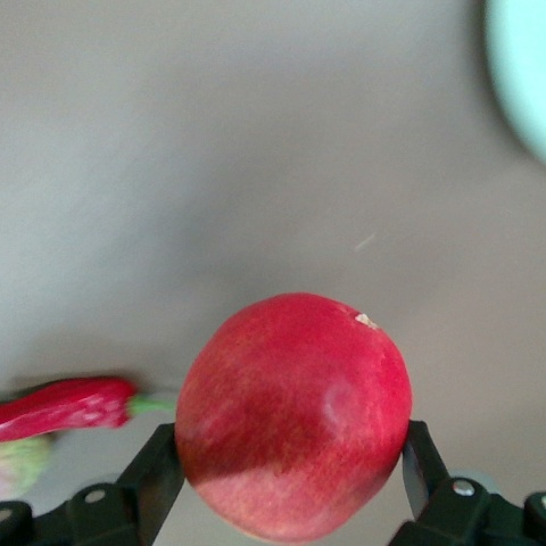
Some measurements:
### Estimate the distance from the camera to the red apple. Measure in millimetres.
The red apple sits about 117 mm away.

### Does a 100 mm opening suffice to grasp the red apple across its width? Write 1 for yes and 0 for no.
1

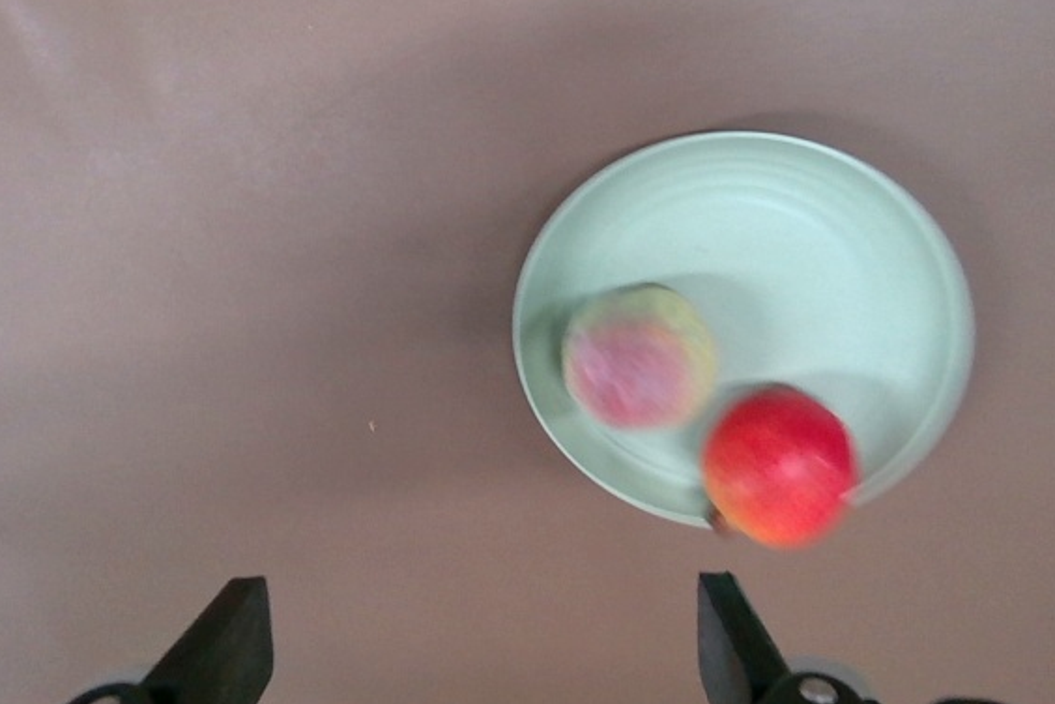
### Estimate the distance from the camera to the fruit located at x=779, y=459. Measure in millimetres.
The fruit located at x=779, y=459 sits about 352 mm away.

### Does a 200 mm opening suffice to grasp the fruit located at x=779, y=459 across its width? Write 1 for yes and 0 for no.
1

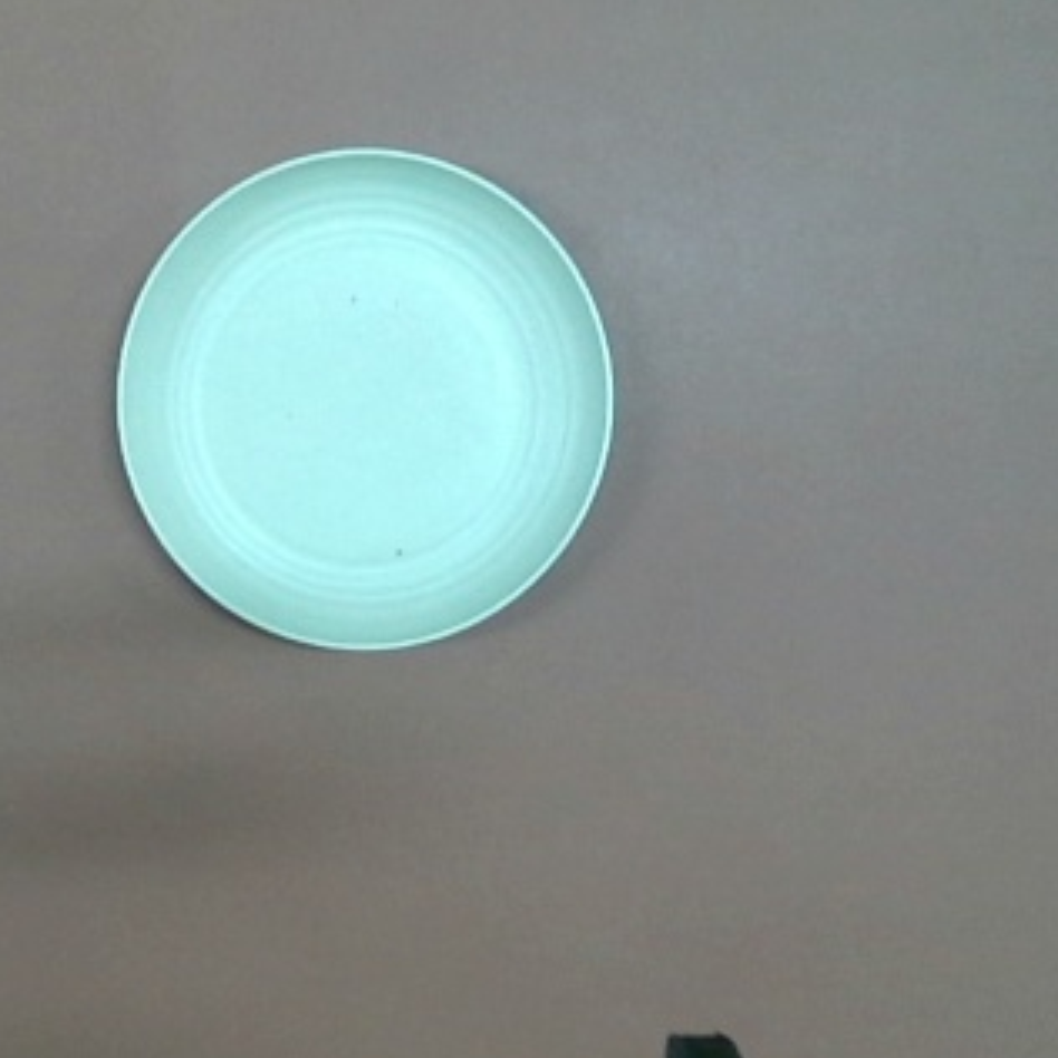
### Estimate the distance from the camera to the plate. Measure in millimetres.
The plate sits about 603 mm away.

### Does a 500 mm opening suffice to grasp the plate across its width? Write 1 for yes and 0 for no.
1

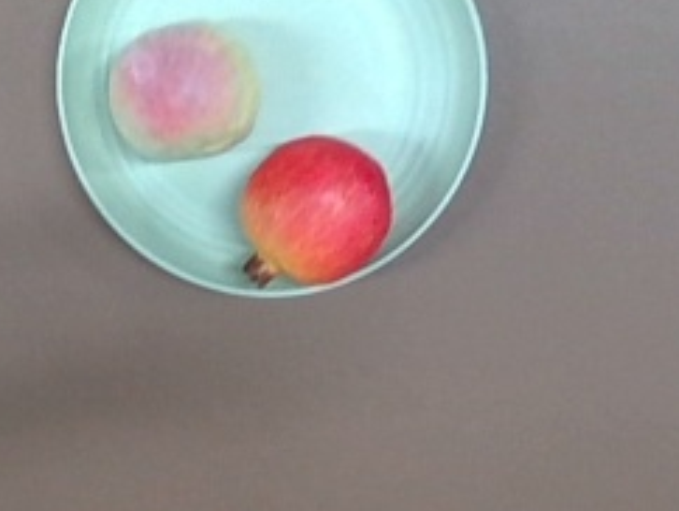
### Estimate the distance from the camera to the fruit located at x=315, y=209. Measure in millimetres.
The fruit located at x=315, y=209 sits about 534 mm away.

